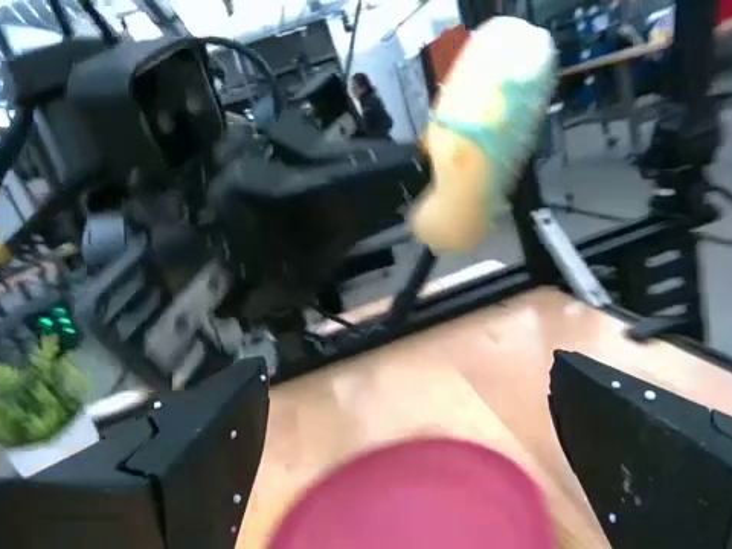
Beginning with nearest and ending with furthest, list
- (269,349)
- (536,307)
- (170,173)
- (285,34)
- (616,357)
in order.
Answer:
(170,173) → (616,357) → (536,307) → (269,349) → (285,34)

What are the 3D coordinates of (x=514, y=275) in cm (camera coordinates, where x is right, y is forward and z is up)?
(22.1, 74.1, -0.1)

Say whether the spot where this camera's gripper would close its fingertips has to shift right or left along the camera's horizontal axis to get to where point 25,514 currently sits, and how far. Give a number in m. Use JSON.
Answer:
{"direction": "left", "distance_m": 0.036}

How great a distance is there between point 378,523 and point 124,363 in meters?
0.270

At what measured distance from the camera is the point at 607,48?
12.326 feet

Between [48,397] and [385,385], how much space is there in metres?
0.375

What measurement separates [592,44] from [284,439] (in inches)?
167.65

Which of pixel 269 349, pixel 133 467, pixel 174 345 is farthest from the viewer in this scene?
pixel 269 349

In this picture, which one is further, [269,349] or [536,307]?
[269,349]

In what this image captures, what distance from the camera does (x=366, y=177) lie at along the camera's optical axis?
0.175 m

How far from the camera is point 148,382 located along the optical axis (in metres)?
0.163

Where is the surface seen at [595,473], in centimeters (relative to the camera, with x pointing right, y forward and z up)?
(4.1, 8.8, -3.6)

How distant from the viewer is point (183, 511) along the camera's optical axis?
6.6 cm

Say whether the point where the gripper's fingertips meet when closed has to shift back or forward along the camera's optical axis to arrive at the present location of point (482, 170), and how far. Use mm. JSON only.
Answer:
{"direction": "forward", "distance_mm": 49}

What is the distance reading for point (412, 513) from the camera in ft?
1.184

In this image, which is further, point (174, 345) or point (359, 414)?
point (359, 414)

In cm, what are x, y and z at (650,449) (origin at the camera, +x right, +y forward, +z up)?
(4.3, 7.4, -2.6)

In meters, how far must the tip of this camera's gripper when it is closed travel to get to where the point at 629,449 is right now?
0.046

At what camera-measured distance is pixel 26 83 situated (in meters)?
0.232

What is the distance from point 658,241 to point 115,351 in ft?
2.493

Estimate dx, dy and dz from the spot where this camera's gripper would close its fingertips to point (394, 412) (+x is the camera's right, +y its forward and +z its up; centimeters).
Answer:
(2.0, 40.6, -12.4)

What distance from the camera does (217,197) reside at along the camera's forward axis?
181 millimetres

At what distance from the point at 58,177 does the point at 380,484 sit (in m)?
0.312

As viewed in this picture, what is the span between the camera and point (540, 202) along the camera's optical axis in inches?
26.15

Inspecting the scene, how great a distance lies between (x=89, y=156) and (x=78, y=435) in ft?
1.534

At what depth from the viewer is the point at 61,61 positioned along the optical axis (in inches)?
9.23
